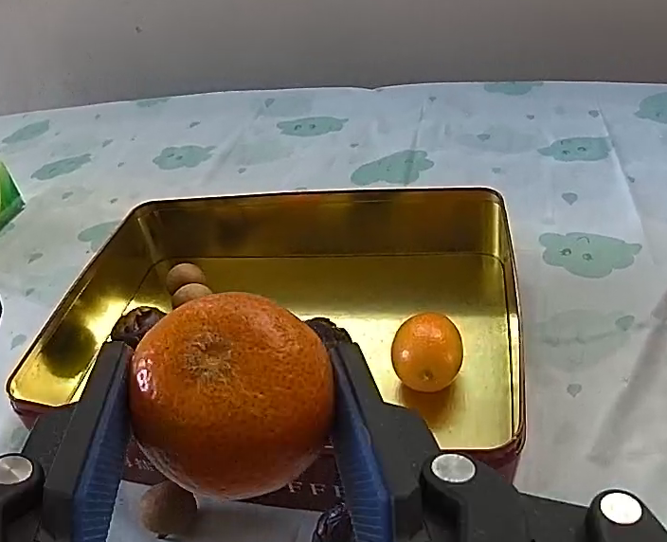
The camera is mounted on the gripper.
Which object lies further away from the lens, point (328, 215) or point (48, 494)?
point (328, 215)

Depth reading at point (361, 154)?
48.4 centimeters

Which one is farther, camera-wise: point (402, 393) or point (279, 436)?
point (402, 393)

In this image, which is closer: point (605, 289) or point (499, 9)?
point (605, 289)

